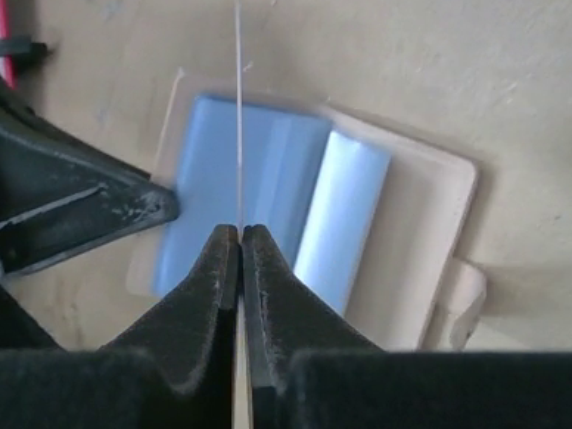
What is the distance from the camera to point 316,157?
0.292 m

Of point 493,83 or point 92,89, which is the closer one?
point 493,83

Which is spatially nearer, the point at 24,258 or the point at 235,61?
the point at 24,258

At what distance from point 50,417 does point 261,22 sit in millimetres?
314

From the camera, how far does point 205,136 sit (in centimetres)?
29.0

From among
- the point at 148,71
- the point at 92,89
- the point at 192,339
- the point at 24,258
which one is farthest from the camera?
the point at 92,89

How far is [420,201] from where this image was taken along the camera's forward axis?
276mm

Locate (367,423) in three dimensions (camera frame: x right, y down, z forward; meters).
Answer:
(0.004, 0.010, 0.033)

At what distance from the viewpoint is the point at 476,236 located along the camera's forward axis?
0.262m

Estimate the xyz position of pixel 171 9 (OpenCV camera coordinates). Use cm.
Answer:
(-6.8, -12.2, 37.1)

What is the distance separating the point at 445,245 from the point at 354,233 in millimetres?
39

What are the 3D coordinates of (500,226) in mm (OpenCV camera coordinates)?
(83, 4, 255)

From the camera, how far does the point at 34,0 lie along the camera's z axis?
0.473 meters

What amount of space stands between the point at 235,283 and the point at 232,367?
0.038 meters

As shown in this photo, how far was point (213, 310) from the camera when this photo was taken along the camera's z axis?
93 millimetres

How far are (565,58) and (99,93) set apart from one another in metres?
0.297

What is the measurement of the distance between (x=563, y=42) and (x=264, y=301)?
0.617 feet

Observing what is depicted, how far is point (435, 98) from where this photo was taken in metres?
0.268

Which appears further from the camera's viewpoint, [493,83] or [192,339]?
[493,83]

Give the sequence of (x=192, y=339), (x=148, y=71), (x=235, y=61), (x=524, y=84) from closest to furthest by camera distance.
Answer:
(x=192, y=339), (x=524, y=84), (x=235, y=61), (x=148, y=71)

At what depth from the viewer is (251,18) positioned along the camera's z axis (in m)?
0.330

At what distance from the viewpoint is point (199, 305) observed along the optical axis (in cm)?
9.4

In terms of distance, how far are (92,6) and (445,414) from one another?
44.1cm
